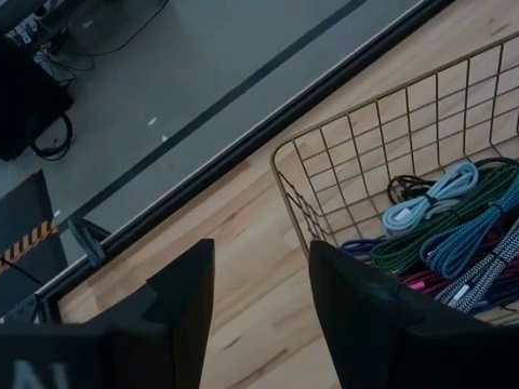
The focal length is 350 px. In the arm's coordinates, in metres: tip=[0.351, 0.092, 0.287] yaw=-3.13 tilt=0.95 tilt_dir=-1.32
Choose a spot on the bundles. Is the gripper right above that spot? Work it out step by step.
Bundles: at (476, 232)
Spot straight below the gripper: (341, 366)
Error right in the picture ~ 0.141 m
Error up in the picture ~ 0.099 m
Picture right, in the arm's axes = (cos(yaw), sin(yaw)) = (cos(-3.13), sin(-3.13)) = (-1.000, -0.012)
Picture up, in the arm's axes = (-sin(yaw), cos(yaw)) = (0.012, -1.000)
Move = error right * picture right + error up * picture up = 0.141 * (-1.000, -0.012) + 0.099 * (0.012, -1.000) = (-0.140, -0.101) m
Goal = tip + move = (0.351, 0.092) + (-0.140, -0.101) = (0.211, -0.009) m
Length of the move = sqrt((-0.140)**2 + (-0.101)**2) = 0.173 m
Lined up (within 0.02 m)? 0.173 >= 0.02, so no
